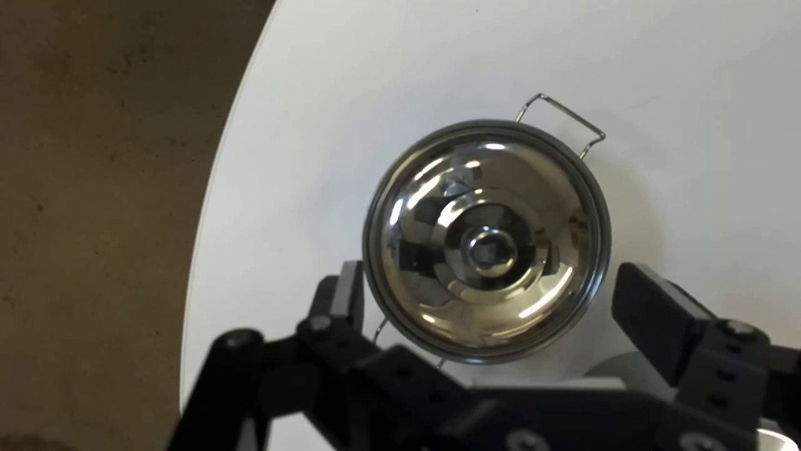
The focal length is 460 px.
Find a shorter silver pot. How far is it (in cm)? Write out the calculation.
Location: (488, 235)
Opposite edges: (456, 124), (536, 349)
Apparent size = √((536 - 456)² + (349 - 124)²) = 239 px
True size ≈ 9.7 cm
Depth = focal length × true size / apparent size = 460 × 9.7 / 239 = 18.7 cm
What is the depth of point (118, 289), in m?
1.00
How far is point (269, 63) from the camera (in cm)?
22.4
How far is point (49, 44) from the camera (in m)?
0.96
